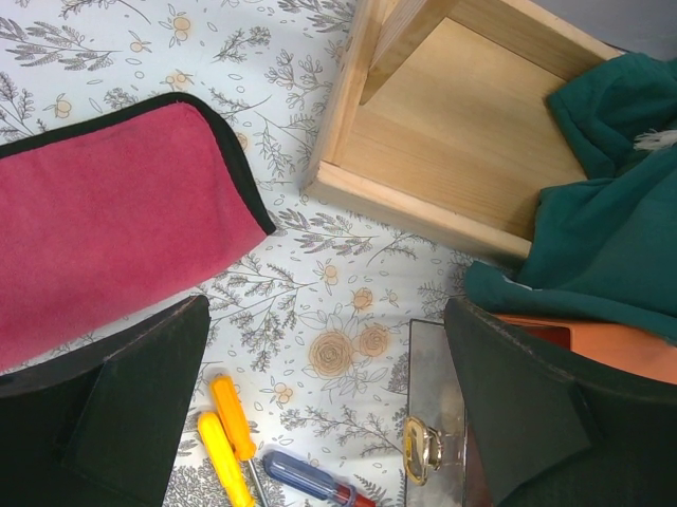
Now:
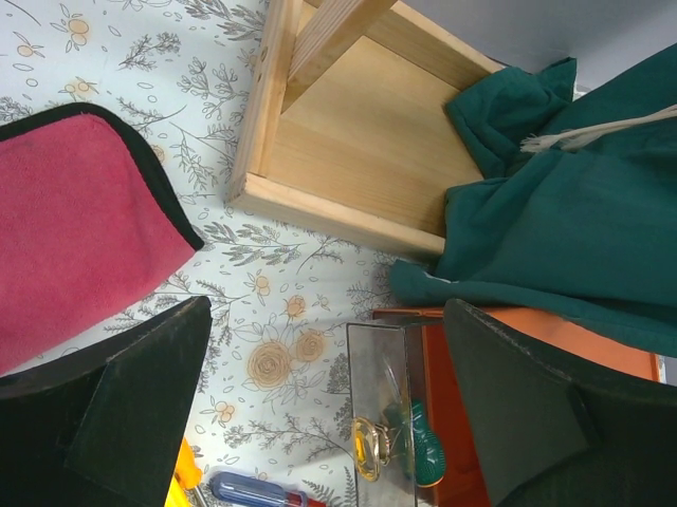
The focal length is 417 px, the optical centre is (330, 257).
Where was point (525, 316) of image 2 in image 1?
[617, 334]
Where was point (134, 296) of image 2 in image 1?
[208, 272]
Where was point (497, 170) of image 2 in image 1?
[604, 170]
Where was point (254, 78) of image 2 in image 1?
[339, 69]
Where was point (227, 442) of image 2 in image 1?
[283, 423]
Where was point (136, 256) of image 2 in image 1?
[213, 235]
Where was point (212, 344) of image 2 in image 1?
[276, 327]
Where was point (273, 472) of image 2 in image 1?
[325, 461]
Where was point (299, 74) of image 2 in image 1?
[380, 62]
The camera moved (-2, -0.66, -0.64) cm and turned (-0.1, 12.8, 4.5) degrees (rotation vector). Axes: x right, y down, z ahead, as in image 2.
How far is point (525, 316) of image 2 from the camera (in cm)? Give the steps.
Match in image 1: (617, 334)
Lens distortion: small
With the camera's turn undone = (617, 334) rotated by (0.1, -12.8, -4.5) degrees = (501, 308)
Disparity in x = 501 - 525 = -24 px
Pixels from centre = 501 - 330 = 171 px
Depth = (focal length · move right - pixels from centre · move ahead) / disparity = (417 · (-2) - 171 · (-0.64)) / (-24) = (-834 - (-109.44)) / (-24) = -724.56 / (-24) = 30.2 cm
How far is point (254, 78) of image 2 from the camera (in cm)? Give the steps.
Match in image 1: (339, 69)
Lens distortion: small
With the camera's turn undone = (339, 69) rotated by (0.1, -12.8, -4.5) degrees = (229, 67)
Disparity in x = 229 - 254 = -25 px
Pixels from centre = 229 - 330 = -101 px
Depth = (focal length · move right - pixels from centre · move ahead) / disparity = (417 · (-2) - (-101) · (-0.64)) / (-25) = (-834 - 64.64) / (-25) = -898.64 / (-25) = 35.9 cm
